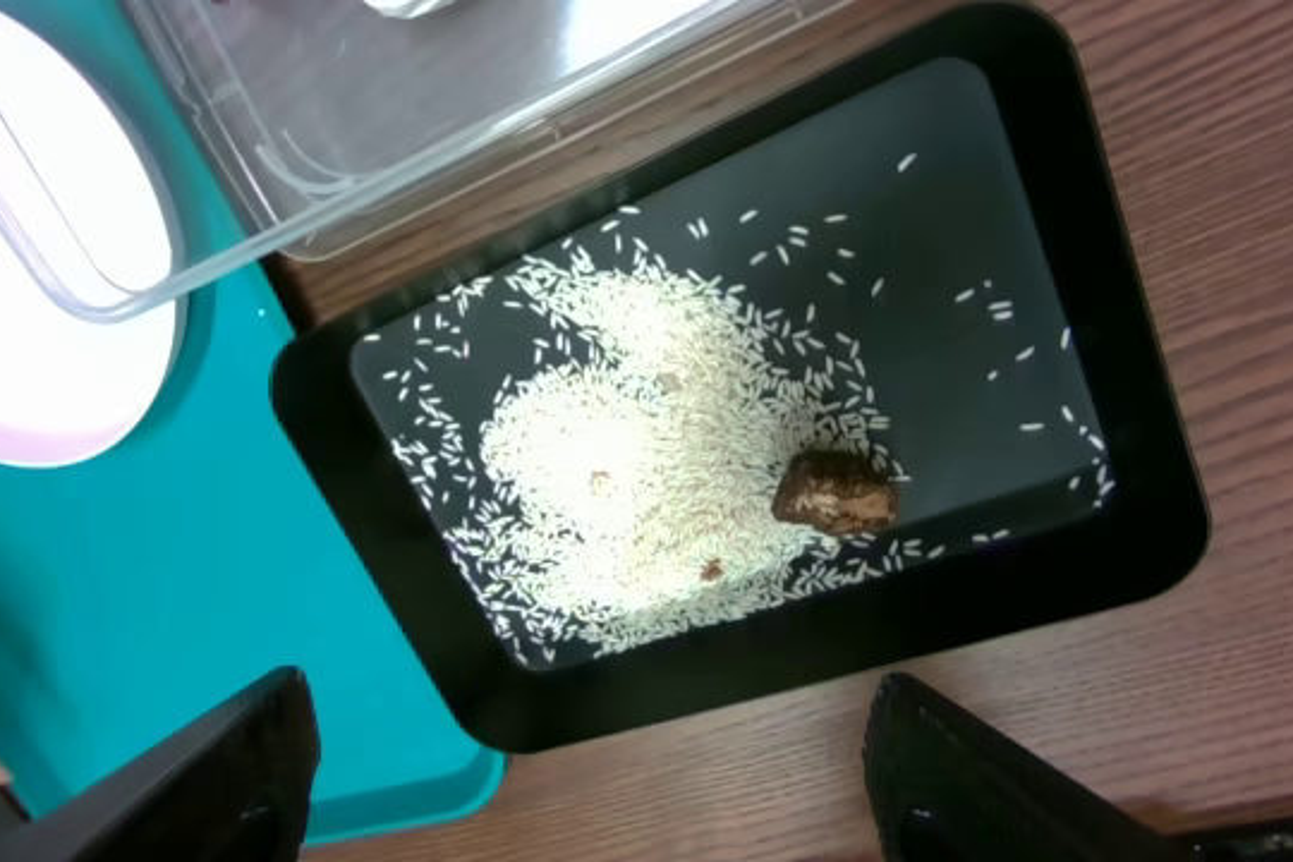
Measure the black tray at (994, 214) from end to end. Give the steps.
Real span ≈ 27.6 cm
Opposite edges: (336, 511), (1138, 278)
Apparent span = sqrt((1138 - 336)^2 + (511 - 278)^2) = 835 px
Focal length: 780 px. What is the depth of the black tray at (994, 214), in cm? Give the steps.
Depth = focal length * real span / apparent span = 780 * 27.6 / 835 = 25.8 cm
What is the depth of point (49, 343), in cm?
33.6
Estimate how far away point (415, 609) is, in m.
0.32
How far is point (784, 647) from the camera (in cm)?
30.5
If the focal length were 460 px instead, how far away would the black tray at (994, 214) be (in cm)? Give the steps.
Depth = focal length * real span / apparent span = 460 * 27.6 / 835 = 15.2 cm
